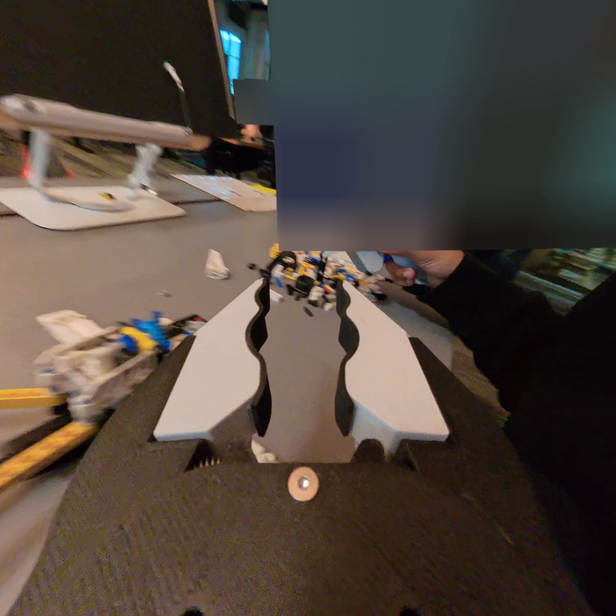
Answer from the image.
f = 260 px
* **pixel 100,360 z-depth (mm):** 148
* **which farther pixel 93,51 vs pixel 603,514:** pixel 93,51
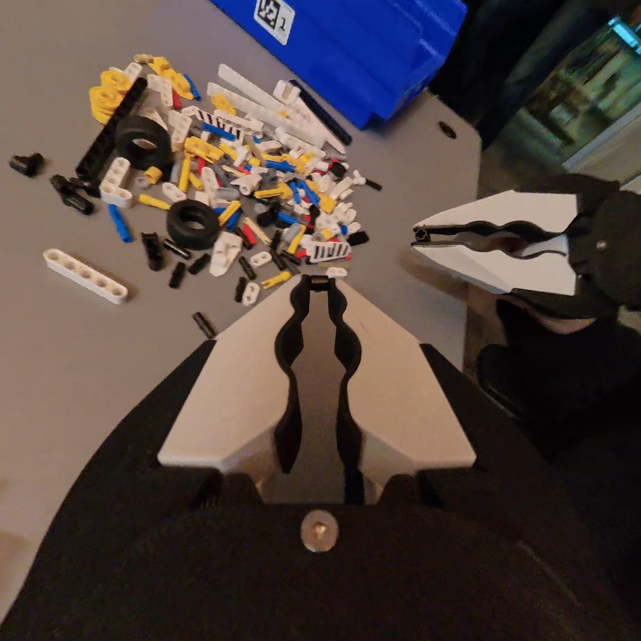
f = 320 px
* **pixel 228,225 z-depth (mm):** 211
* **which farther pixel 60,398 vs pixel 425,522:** pixel 60,398
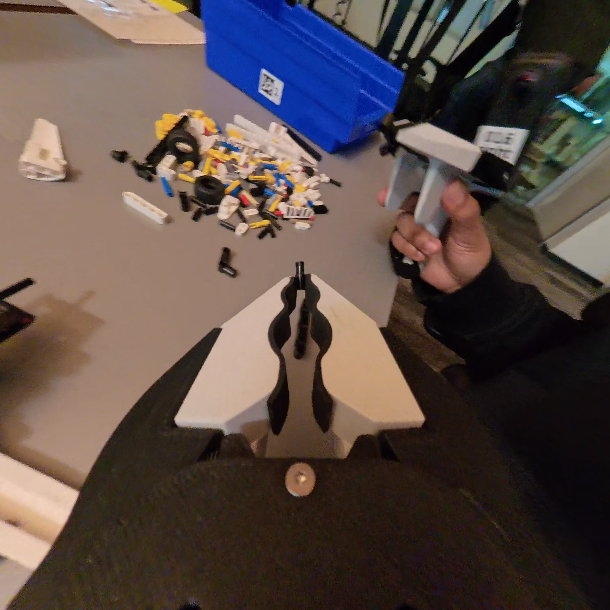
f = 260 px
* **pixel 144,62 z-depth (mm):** 367
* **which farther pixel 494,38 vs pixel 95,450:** pixel 494,38
